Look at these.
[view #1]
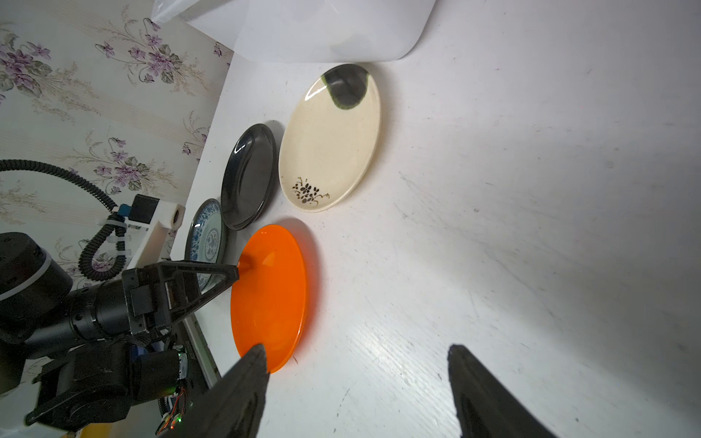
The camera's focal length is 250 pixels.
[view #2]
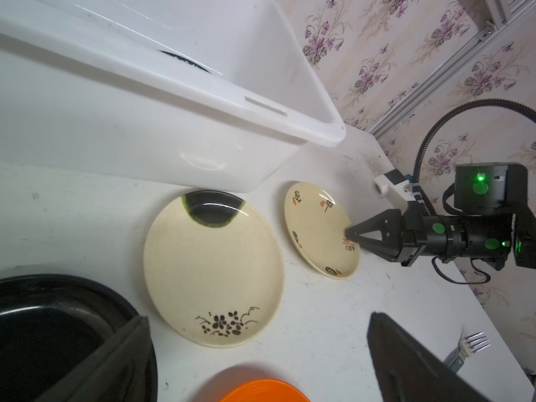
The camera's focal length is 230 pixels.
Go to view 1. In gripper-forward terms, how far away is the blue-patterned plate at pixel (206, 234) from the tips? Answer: The along-axis distance from the fingertips to the blue-patterned plate at pixel (206, 234) works out to 32.7 centimetres.
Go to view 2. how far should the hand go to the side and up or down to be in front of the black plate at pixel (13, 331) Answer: The end effector points straight at the black plate at pixel (13, 331) after shifting 15.2 centimetres left and 4.4 centimetres down.
